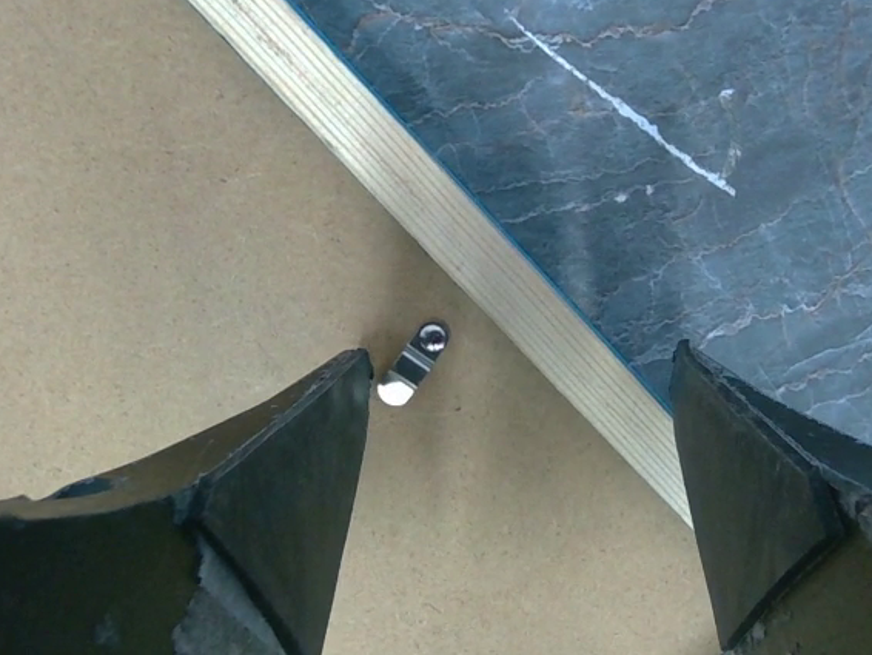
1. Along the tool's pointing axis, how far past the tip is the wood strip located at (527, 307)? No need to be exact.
Roughly 1 cm.
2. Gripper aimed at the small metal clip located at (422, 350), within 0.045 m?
yes
